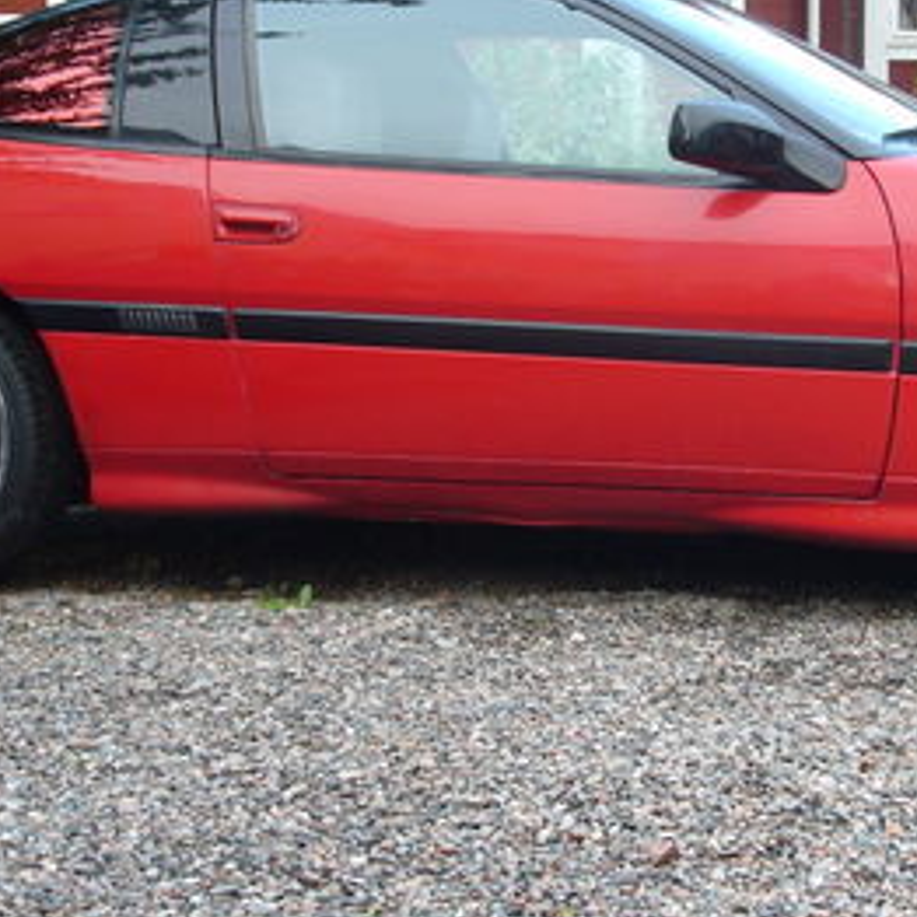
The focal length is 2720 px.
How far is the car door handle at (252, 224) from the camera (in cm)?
508.8
